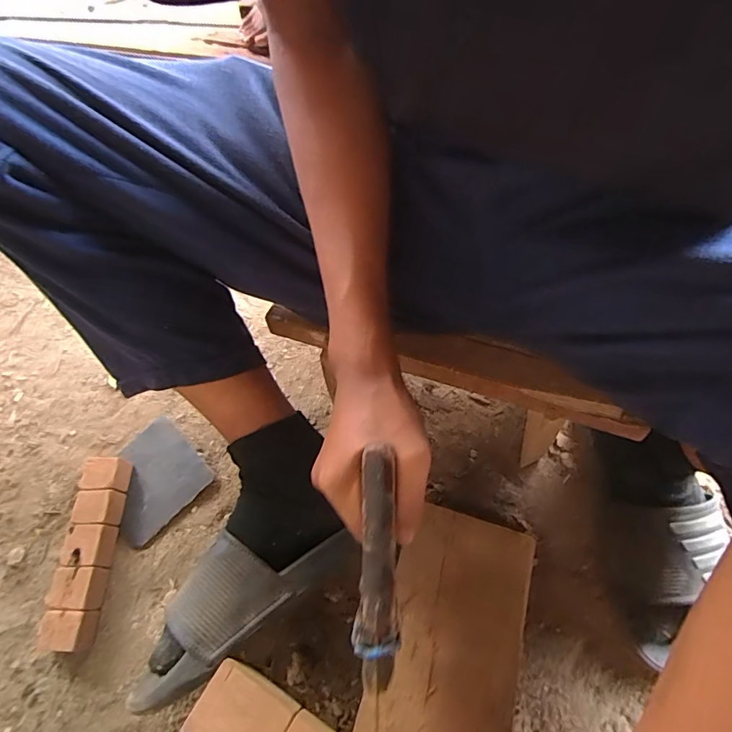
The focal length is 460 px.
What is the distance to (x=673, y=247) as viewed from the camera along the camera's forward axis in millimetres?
228

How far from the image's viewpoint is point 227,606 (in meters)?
0.36

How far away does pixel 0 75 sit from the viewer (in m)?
0.29

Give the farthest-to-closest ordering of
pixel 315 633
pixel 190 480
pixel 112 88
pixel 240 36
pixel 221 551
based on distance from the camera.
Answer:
pixel 240 36
pixel 190 480
pixel 315 633
pixel 221 551
pixel 112 88

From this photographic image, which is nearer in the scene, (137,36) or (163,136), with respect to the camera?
(163,136)

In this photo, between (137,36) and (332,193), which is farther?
(137,36)

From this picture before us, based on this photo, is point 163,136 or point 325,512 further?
point 325,512

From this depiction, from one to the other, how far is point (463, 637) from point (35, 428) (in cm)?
56.2

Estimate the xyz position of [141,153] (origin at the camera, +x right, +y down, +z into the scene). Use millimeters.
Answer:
(-158, -150, 321)

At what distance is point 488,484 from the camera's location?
0.48 metres

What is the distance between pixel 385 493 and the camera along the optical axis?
27.2 centimetres

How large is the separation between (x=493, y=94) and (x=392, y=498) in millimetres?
246

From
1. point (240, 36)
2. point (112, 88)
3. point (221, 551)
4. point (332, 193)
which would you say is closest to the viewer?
point (332, 193)

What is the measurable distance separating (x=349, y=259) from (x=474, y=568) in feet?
0.93

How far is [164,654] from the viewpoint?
1.137ft

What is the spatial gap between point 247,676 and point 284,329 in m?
0.29

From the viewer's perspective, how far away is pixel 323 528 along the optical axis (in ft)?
1.34

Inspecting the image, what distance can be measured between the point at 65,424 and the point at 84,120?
0.41 metres

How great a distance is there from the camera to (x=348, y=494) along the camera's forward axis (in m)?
0.28

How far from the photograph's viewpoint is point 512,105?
0.27 meters

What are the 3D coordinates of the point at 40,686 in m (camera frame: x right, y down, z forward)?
(-0.311, 0.306, 0.435)

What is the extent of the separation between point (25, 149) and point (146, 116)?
8.1 cm

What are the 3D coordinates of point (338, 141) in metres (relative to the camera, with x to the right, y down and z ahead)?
(-0.017, -0.137, 0.279)
